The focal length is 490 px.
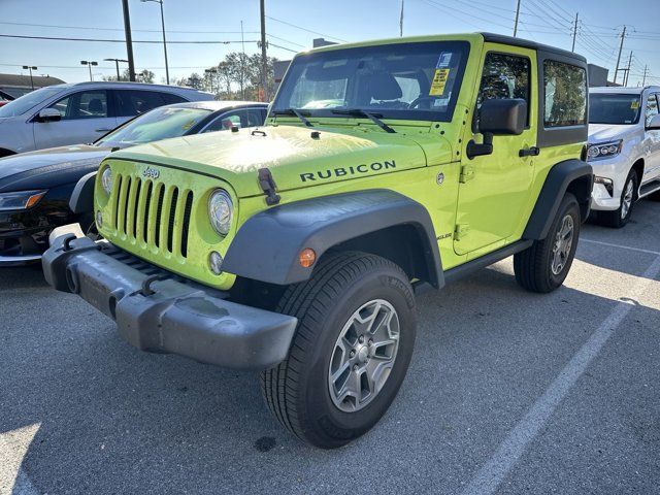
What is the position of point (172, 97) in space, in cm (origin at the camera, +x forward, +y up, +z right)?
(739, 226, -236)

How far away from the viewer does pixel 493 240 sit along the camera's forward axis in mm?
3496

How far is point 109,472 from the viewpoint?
7.18 ft

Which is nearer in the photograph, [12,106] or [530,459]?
[530,459]

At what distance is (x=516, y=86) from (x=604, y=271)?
2.69 metres

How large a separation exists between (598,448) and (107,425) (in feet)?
8.03

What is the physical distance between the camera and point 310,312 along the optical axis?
2057mm

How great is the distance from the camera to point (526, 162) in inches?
141

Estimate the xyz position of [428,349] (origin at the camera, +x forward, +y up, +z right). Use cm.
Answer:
(336, -69, 67)

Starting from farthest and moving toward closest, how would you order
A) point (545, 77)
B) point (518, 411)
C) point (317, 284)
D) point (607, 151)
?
point (607, 151), point (545, 77), point (518, 411), point (317, 284)

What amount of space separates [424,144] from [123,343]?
2.36 meters

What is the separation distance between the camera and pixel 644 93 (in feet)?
24.2

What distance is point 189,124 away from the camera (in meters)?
5.16

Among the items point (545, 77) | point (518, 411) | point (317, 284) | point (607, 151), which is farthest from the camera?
point (607, 151)

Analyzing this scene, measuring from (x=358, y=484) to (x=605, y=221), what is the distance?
6421 millimetres

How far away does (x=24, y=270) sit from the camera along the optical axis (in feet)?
15.3

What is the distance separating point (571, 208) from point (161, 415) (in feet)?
12.0

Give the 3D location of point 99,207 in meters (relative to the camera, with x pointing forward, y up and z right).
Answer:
(2.91, 0.24, -1.36)

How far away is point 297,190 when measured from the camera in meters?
2.23

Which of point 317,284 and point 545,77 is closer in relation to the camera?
point 317,284

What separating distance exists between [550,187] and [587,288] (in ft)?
4.38

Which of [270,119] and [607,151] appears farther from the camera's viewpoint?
[607,151]

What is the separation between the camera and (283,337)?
1879mm
